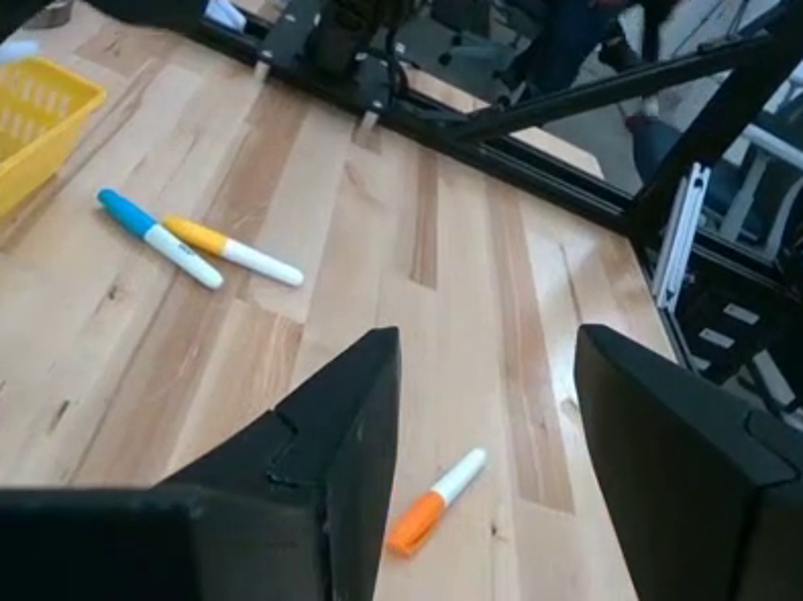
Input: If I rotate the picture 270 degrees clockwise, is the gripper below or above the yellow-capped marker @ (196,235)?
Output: above
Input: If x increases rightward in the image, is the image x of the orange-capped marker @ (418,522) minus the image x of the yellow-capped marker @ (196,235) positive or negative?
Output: positive
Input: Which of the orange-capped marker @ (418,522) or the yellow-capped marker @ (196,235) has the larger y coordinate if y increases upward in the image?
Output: the yellow-capped marker
